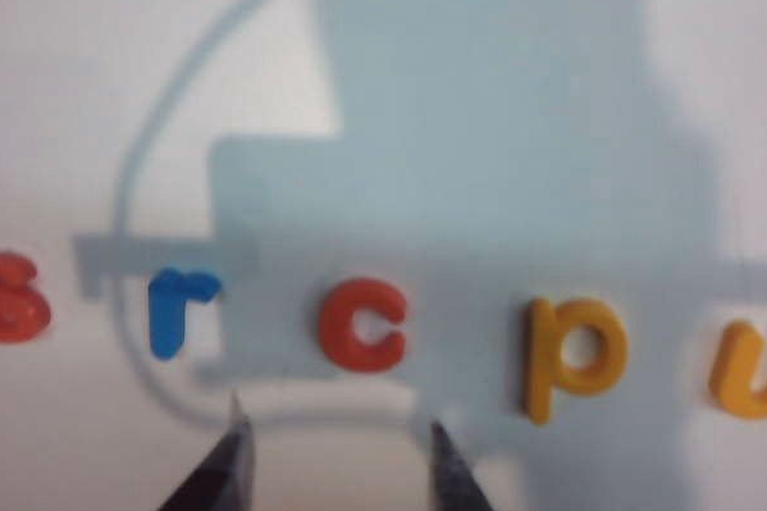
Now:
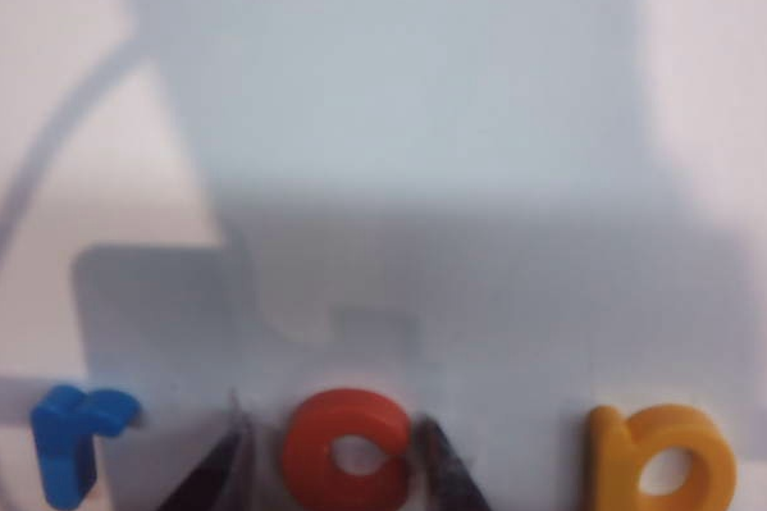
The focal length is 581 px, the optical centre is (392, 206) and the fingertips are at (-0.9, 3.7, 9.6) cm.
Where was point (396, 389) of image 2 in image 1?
[399, 281]
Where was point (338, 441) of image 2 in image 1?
[358, 312]
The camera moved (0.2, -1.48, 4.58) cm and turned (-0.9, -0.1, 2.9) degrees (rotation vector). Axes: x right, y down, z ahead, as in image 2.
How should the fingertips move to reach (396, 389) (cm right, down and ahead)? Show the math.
In image 1: (399, 281)
Lens distortion: small
Corrected for the turn = (399, 281) rotated by (0.9, 0.1, -2.9) degrees = (404, 271)
Disparity in y = 271 − 389 = -118 px
Pixels from centre = 271 − 206 = 65 px
Depth = (focal length × move down − pixels from centre × move ahead) / disparity = (581 × (-1.48) − 65 × 4.58) / (-118) = (-859.88 − 297.7) / (-118) = -1157.58 / (-118) = 9.8 cm
Right of the camera = (x − centre x) × depth / focal length = (396 − 392) × 9.8 / 581 = 0.1 cm
Down from the camera = (y − centre y) × depth / focal length = (389 − 206) × 9.8 / 581 = 3.1 cm
From the fingertips = (right, down, depth) − fingertips = (0.1, 3.1, 9.8) − (-0.9, 3.7, 9.6) = (1.0, -0.6, 0.2) cm
Would closing now pinch that exact spot? maybe
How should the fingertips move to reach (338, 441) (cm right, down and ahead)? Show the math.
In image 1: (358, 312)
Lens distortion: small
Corrected for the turn = (358, 312) rotated by (0.9, 0.1, -2.9) degrees = (364, 304)
Disparity in y = 304 − 441 = -137 px
Pixels from centre = 304 − 206 = 98 px
Depth = (focal length × move down − pixels from centre × move ahead) / disparity = (581 × (-1.48) − 98 × 4.58) / (-137) = (-859.88 − 448.84) / (-137) = -1308.72 / (-137) = 9.6 cm
Right of the camera = (x − centre x) × depth / focal length = (338 − 392) × 9.6 / 581 = -0.9 cm
Down from the camera = (y − centre y) × depth / focal length = (441 − 206) × 9.6 / 581 = 3.9 cm
From the fingertips = (right, down, depth) − fingertips = (-0.9, 3.9, 9.6) − (-0.9, 3.7, 9.6) = (0.0, 0.2, 0.0) cm
Would closing now pinch that exact spot? yes
